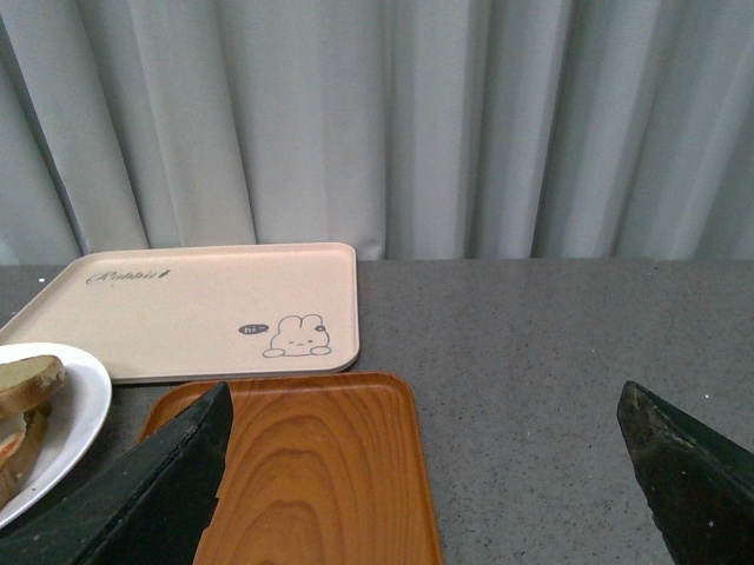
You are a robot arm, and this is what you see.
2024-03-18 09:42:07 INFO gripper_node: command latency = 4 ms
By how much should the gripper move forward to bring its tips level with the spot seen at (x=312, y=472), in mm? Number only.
160
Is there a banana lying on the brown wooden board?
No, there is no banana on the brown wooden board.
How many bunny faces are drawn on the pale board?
There is one bunny face drawn on the pale board.
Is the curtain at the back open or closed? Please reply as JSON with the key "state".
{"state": "closed"}
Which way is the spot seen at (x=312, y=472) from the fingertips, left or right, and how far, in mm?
left: 57
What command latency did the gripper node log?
The gripper node logged a command latency of 4 ms.
